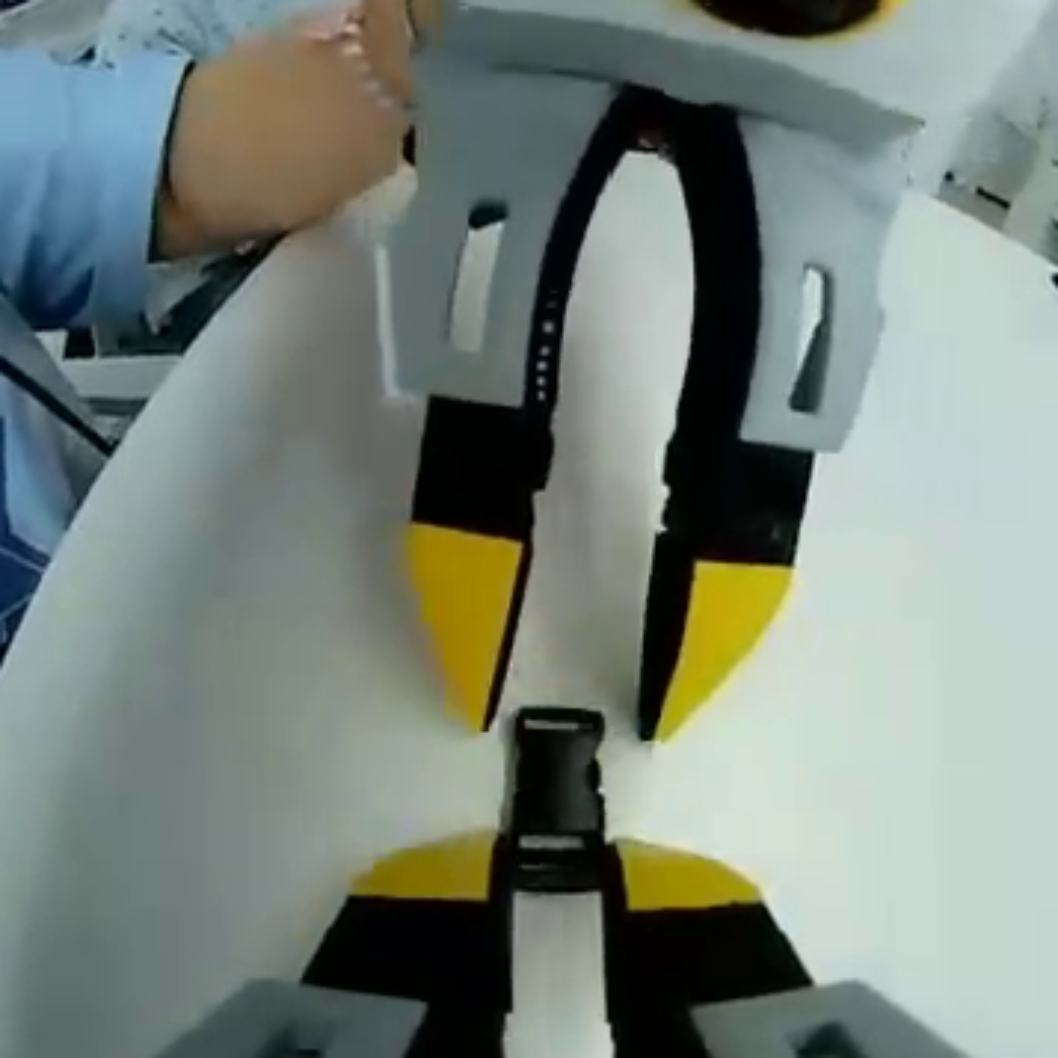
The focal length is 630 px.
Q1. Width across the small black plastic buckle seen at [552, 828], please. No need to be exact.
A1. around 19 mm

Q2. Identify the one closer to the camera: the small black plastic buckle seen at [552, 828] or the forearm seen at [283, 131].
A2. the small black plastic buckle

